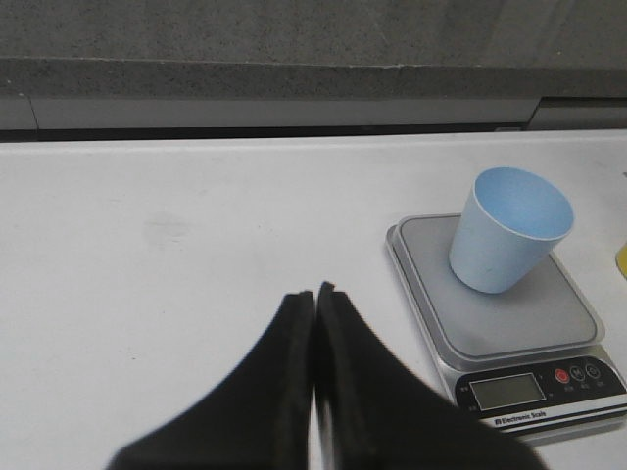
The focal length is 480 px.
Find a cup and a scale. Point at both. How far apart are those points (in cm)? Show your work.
Cup: at (516, 215), depth ~ 39.5 cm
Scale: at (521, 359), depth ~ 36.8 cm
Difference in the image plane ~ 11.0 cm
Depth difference = 39.5 - 36.8 = 2.7 cm
Distance = sqrt(difference in the image plane**2 + depth difference**2) = sqrt(11.0**2 + 2.7**2) = 11.3 cm
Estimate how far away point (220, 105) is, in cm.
52.7
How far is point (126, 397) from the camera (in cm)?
33.5
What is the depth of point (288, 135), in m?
0.578
